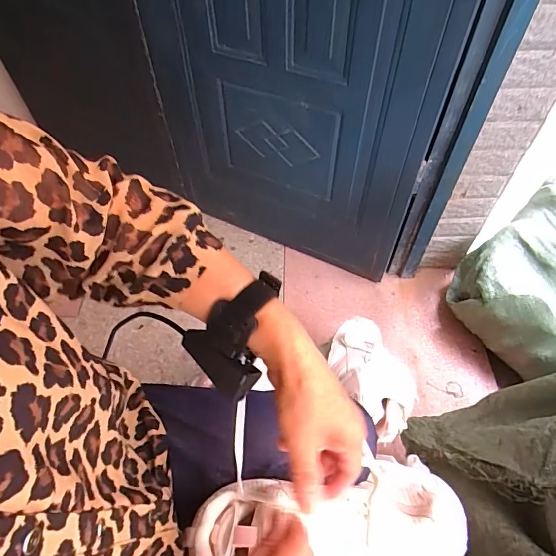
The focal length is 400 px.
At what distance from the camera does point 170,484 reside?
389 millimetres

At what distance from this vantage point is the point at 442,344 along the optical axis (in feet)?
3.269

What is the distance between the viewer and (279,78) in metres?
0.765

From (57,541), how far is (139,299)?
16.2cm

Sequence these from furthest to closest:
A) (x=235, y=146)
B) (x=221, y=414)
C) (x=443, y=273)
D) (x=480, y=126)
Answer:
1. (x=443, y=273)
2. (x=235, y=146)
3. (x=480, y=126)
4. (x=221, y=414)

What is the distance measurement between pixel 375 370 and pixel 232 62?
0.646 m

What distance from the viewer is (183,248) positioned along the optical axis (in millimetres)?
295

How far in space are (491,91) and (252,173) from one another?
1.756 feet

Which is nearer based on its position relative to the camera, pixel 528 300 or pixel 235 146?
pixel 528 300

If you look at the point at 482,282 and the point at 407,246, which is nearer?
the point at 482,282

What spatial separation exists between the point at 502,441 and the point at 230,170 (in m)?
0.811

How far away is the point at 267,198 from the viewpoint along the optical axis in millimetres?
1031

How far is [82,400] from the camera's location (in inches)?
10.85

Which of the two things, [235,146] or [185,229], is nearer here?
[185,229]

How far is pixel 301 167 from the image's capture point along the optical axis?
36.49 inches

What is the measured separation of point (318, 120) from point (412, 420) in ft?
2.050

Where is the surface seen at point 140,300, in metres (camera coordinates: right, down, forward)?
(-0.111, 0.018, 0.323)

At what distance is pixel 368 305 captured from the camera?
1.068m

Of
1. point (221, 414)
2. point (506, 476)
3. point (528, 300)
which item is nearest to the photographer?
point (221, 414)

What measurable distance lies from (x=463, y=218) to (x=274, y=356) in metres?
0.856

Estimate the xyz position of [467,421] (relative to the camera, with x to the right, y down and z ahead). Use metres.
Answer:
(0.339, 0.257, 0.710)

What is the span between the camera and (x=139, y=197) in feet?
0.999

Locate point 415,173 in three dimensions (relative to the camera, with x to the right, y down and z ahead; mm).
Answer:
(287, -217, 827)
